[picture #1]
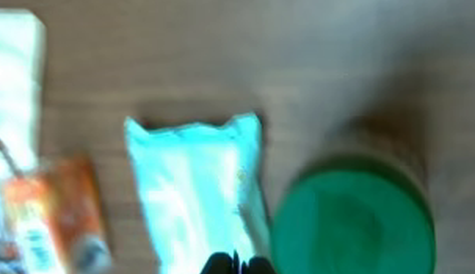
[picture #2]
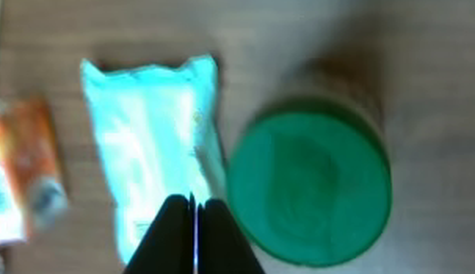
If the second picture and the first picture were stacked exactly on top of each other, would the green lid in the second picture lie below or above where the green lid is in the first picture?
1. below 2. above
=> 2
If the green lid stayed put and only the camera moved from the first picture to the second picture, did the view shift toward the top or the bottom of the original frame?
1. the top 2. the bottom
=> 2
